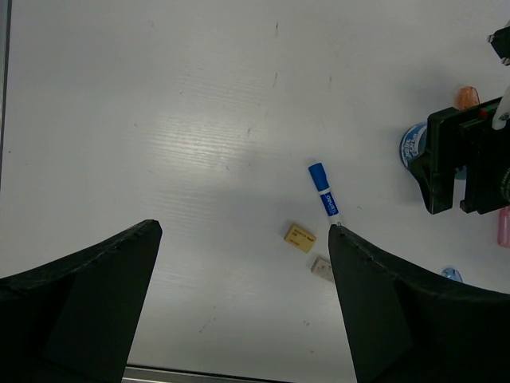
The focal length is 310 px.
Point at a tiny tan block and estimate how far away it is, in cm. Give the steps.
Position in the image: (298, 237)
Endpoints: (289, 231), (312, 245)
Apparent size = sqrt((312 - 289)**2 + (245 - 231)**2) = 27 px
Real size ~ 3.3 cm
Distance from the camera = focal length * real size / apparent size = 310 * 3.3 / 27 = 37.9 cm
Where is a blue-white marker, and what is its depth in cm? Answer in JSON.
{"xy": [317, 171], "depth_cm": 36.5}
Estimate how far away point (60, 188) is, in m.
0.369
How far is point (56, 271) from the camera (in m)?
0.084
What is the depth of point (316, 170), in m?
0.365
